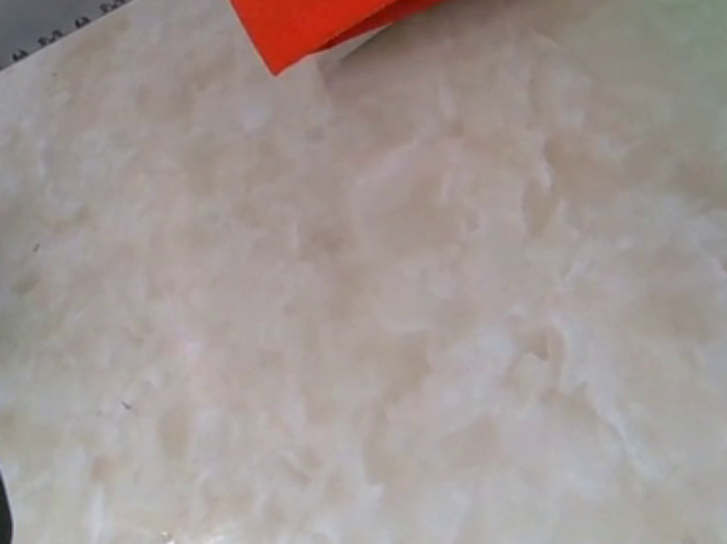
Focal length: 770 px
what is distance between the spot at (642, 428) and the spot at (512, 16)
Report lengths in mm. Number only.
224
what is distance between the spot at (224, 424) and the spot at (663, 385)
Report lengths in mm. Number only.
182
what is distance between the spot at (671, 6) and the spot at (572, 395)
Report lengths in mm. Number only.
201
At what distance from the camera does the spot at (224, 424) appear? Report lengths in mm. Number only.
340
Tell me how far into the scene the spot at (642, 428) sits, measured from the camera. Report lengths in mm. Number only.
277
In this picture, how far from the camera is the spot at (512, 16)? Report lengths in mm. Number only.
393
